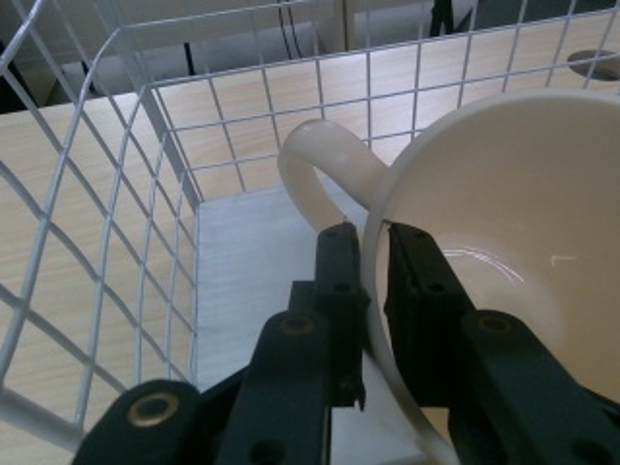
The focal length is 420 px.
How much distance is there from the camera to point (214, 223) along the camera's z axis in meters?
0.233

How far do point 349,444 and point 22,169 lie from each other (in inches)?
11.75

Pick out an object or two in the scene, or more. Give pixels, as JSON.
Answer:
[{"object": "loop handle", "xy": [314, 161]}, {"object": "bowl", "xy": [589, 252]}]

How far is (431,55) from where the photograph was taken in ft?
1.147

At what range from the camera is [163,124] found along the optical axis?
0.211m

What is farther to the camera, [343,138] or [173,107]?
[173,107]

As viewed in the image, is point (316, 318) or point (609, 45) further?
point (609, 45)

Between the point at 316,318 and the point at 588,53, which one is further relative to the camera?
the point at 588,53

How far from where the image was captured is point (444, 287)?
78 millimetres

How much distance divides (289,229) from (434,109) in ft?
0.486

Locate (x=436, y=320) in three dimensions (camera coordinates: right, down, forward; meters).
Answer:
(0.023, 0.016, 0.076)

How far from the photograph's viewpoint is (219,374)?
0.175m

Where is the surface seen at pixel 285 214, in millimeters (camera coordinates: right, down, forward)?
(-13, -10, 231)

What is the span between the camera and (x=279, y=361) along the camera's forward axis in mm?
64

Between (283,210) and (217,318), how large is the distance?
0.071 metres

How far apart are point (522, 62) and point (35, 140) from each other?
38.5cm

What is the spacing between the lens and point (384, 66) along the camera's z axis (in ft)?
1.124

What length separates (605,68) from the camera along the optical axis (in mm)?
307
